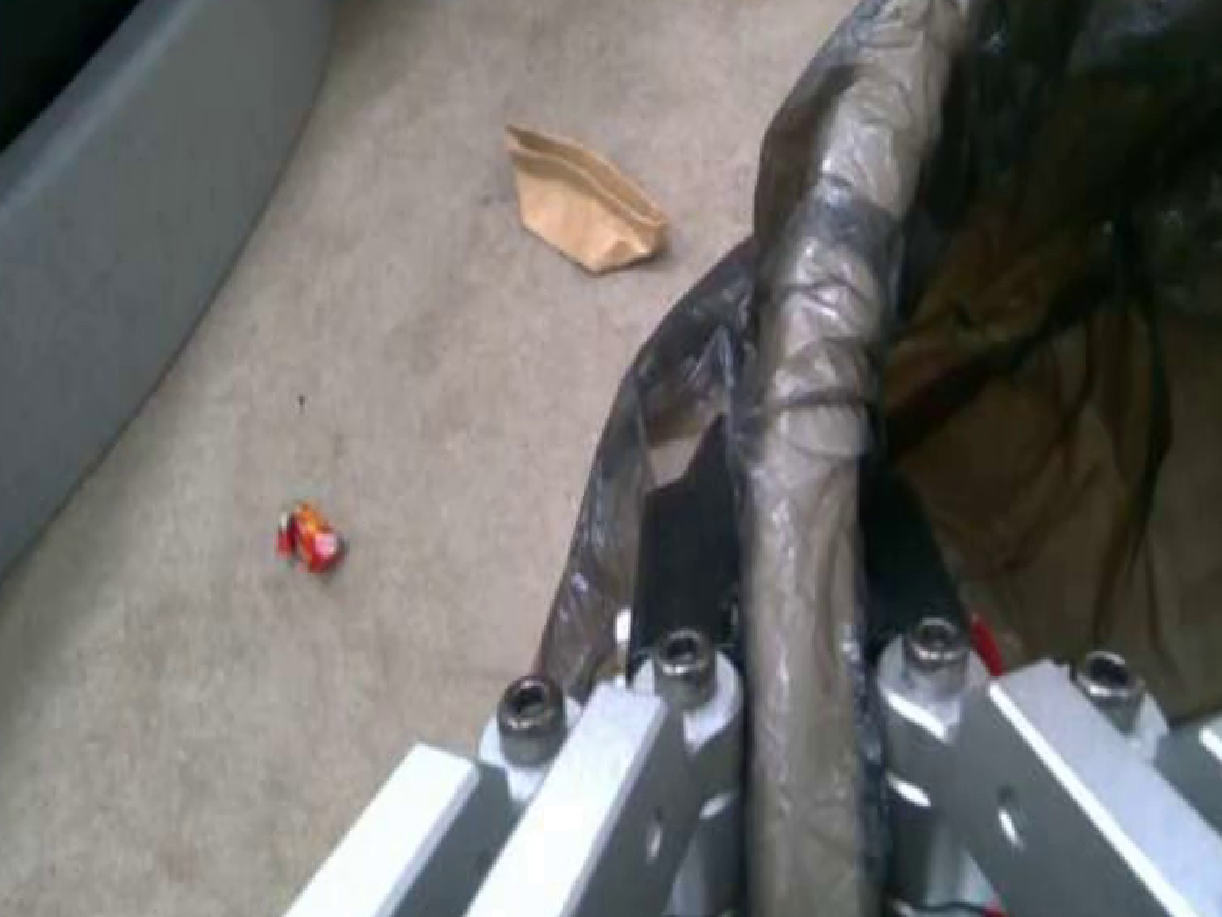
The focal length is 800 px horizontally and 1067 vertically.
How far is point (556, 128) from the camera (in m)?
0.911
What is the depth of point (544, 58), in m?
0.984
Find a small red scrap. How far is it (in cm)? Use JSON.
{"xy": [309, 538], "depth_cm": 64.7}
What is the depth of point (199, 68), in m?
0.752
